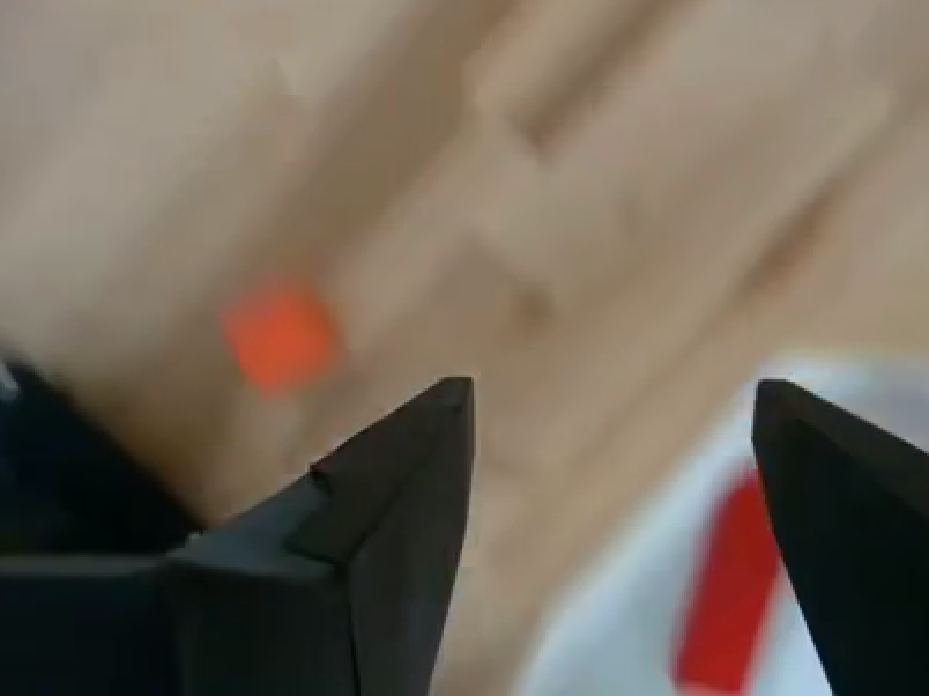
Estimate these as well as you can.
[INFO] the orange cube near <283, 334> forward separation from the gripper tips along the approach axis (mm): 188
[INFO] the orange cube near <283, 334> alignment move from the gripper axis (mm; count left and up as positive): +126, -69
